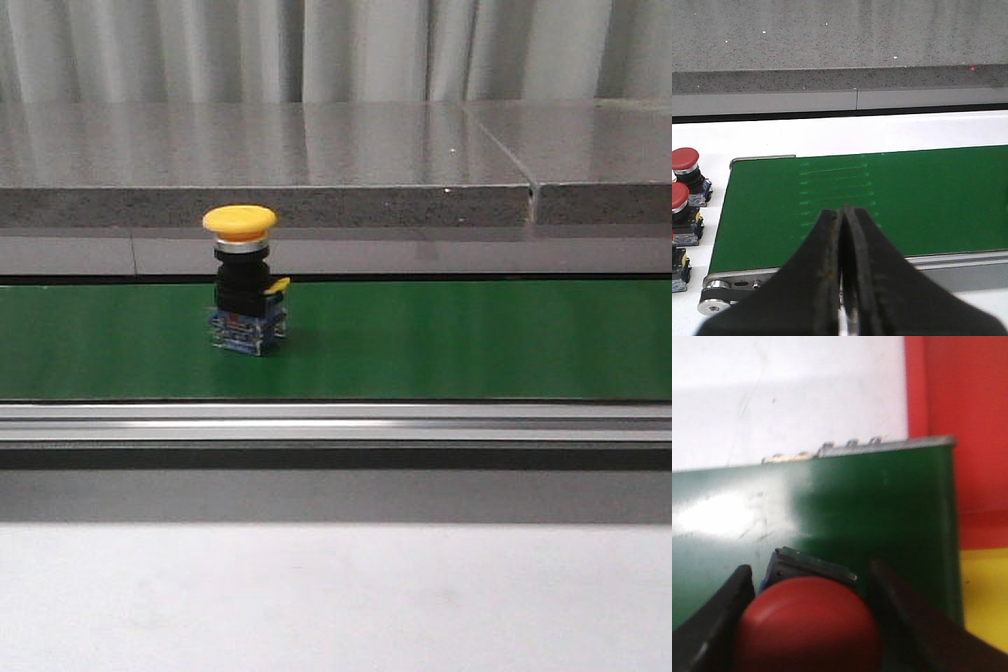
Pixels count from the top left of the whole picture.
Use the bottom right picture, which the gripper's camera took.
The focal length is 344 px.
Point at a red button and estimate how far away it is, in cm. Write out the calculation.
Position in the image: (805, 623)
Edges: (739, 624), (875, 624)
Size in the image = 875 − 739 = 136 px
Actual size ≈ 3.2 cm
Distance = focal length × actual size / size in the image = 344 × 3.2 / 136 = 8.1 cm
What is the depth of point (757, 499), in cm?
19.9
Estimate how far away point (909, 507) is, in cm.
19.4
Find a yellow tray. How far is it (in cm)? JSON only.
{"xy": [998, 602], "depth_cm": 25.3}
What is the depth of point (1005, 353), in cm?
26.4
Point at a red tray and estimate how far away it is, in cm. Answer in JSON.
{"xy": [984, 427], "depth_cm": 26.0}
